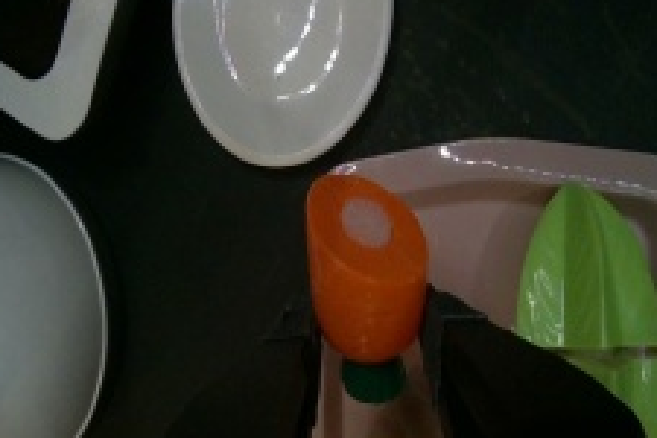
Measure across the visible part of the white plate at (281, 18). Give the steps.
Actual span ~ 9.6 cm
Opposite edges: (173, 27), (389, 27)
Span in pixels = 389 - 173 = 216 px
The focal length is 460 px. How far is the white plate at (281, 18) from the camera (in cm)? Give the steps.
Depth = focal length * actual span / span in pixels = 460 * 9.6 / 216 = 20.4 cm
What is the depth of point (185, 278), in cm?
21.7
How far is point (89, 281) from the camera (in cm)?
20.3
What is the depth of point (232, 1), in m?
0.202
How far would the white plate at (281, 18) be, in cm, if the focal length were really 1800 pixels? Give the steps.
Depth = focal length * actual span / span in pixels = 1800 * 9.6 / 216 = 80.0 cm
